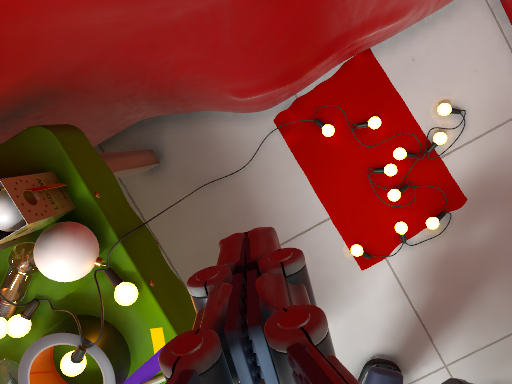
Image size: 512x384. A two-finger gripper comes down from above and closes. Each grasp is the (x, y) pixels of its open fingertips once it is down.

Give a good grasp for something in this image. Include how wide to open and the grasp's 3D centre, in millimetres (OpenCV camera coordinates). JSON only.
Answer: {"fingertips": [[379, 162], [399, 201]], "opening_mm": 89, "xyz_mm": [269, -20, 850]}

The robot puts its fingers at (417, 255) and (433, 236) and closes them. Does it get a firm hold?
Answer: No

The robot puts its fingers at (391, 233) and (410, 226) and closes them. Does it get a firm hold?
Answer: Yes

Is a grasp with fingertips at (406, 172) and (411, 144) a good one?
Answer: Yes

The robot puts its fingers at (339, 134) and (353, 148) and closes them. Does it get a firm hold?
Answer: No

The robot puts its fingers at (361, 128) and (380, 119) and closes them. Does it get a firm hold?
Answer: No

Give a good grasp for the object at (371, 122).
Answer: [[365, 115], [376, 132]]

